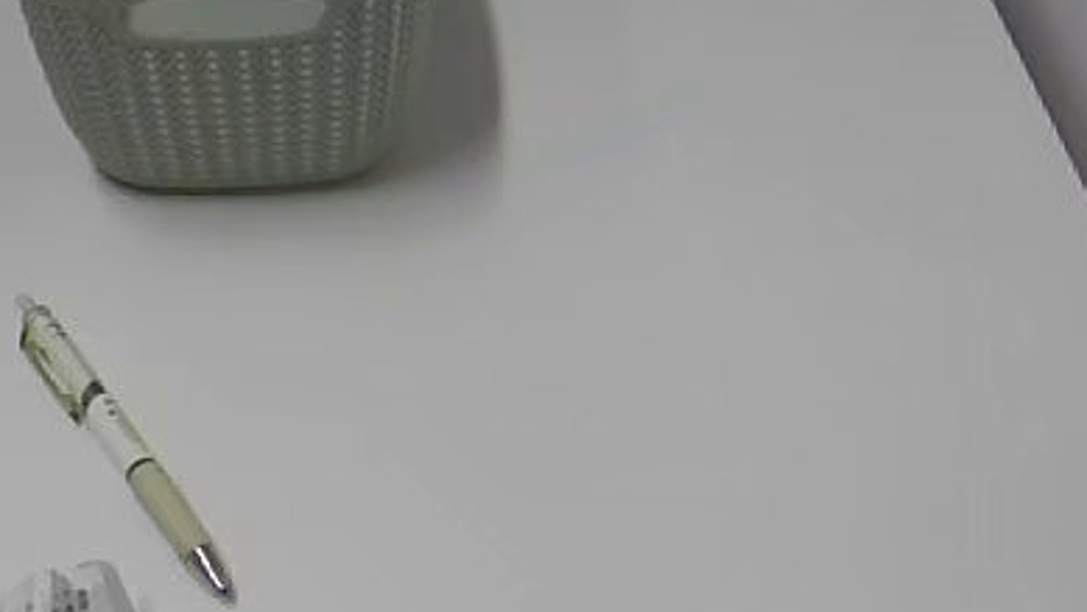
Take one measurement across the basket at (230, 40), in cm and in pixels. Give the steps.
Physical size ≈ 13.2 cm
Opposite edges: (34, 41), (423, 41)
Size in the image = 423 - 34 = 389 px
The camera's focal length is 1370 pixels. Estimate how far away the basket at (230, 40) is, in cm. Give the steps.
Depth = focal length × physical size / size in the image = 1370 × 13.2 / 389 = 46.5 cm
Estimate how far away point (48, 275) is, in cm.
48.9
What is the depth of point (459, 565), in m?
0.41
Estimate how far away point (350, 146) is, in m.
0.50
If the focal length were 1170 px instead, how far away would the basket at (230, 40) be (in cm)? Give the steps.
Depth = focal length × physical size / size in the image = 1170 × 13.2 / 389 = 39.7 cm
